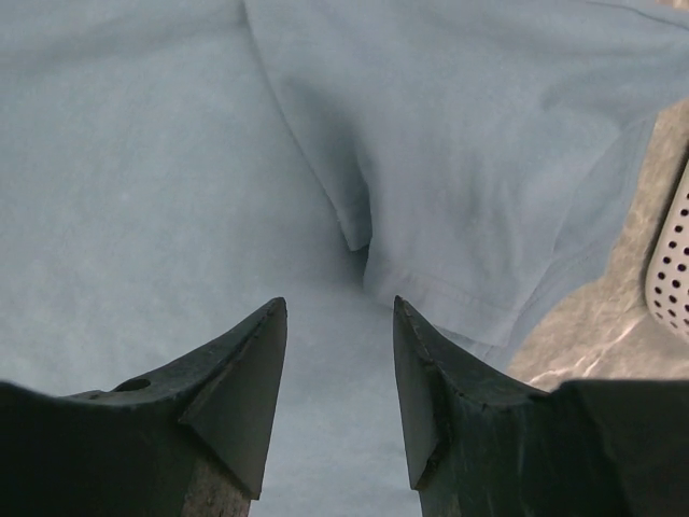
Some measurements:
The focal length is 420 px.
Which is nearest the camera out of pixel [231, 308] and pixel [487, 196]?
Pixel [231, 308] is closest.
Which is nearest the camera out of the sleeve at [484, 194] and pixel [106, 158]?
Pixel [106, 158] is closest.
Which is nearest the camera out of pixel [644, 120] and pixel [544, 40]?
Pixel [544, 40] is closest.
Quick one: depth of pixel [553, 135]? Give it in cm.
Looks like 24.1 centimetres.
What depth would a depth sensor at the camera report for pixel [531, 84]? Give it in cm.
22.6 centimetres or so.
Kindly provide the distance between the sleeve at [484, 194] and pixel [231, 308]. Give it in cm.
The distance is about 14.9 centimetres.
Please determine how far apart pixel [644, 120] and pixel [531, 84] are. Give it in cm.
It comes to 8.8 centimetres.
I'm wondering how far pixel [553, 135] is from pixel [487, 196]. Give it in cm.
Best guess: 5.3 centimetres.
